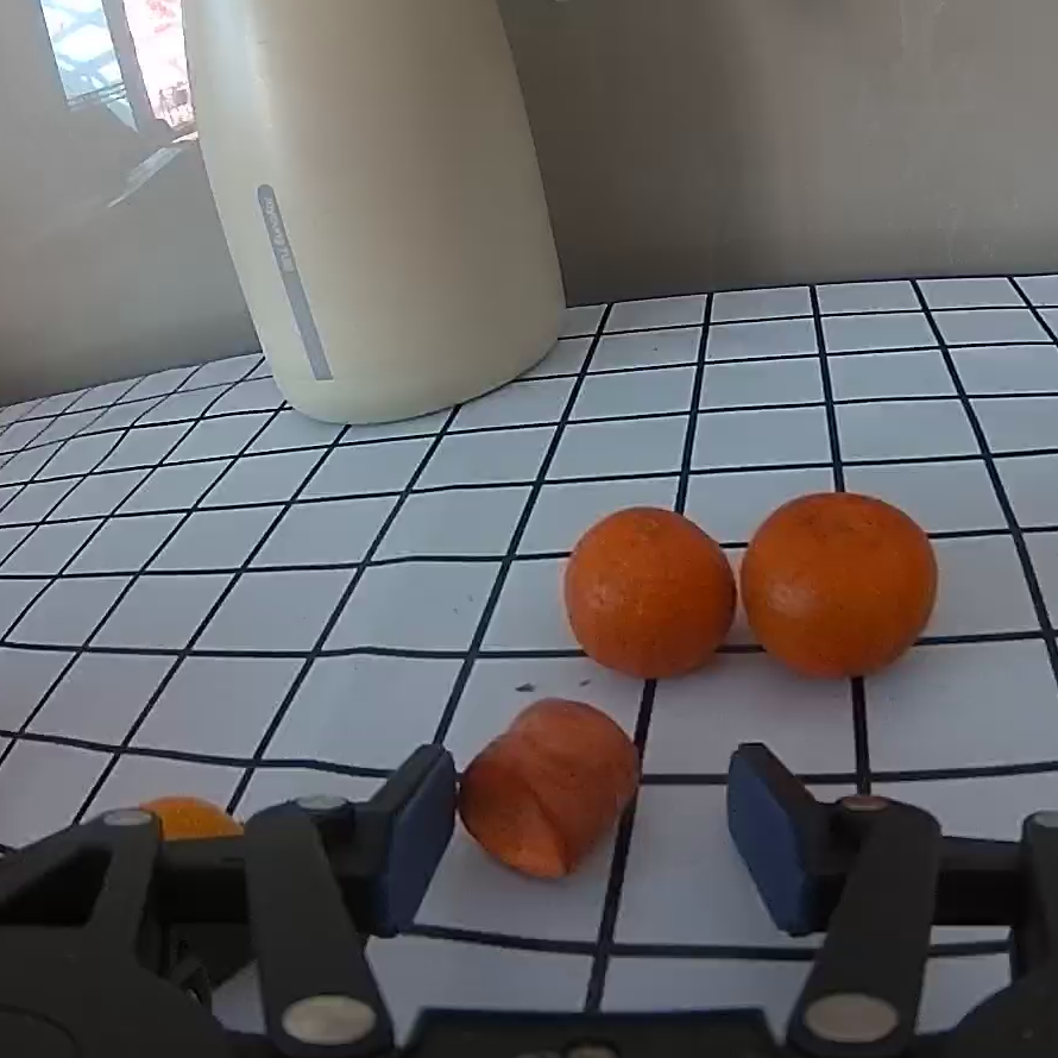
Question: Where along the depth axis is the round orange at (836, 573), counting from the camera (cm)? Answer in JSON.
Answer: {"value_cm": 17.8}

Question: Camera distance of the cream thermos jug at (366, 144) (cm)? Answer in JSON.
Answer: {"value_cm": 28.5}

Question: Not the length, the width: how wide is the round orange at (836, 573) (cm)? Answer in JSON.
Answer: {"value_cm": 4.2}

